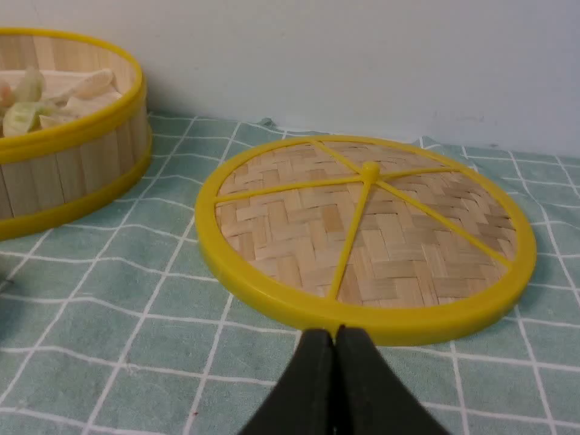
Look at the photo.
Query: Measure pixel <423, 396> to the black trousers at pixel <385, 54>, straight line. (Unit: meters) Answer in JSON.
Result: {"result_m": null}
Query: distance the lid at pixel <365, 241> and pixel <28, 418>
(Unit: meters) Answer in JSON.
Result: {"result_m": 0.22}
